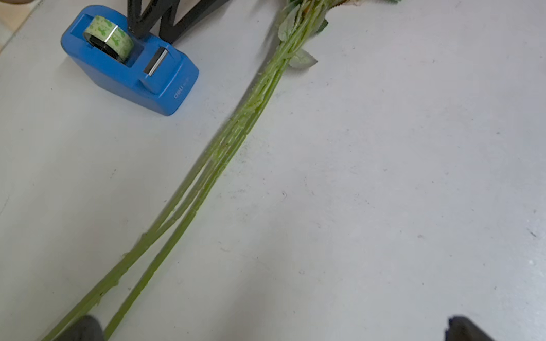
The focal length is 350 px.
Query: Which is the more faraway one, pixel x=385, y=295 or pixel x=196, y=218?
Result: Pixel x=196, y=218.
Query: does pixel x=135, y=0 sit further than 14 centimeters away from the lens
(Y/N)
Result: Y.
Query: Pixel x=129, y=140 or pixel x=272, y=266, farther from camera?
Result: Pixel x=129, y=140.
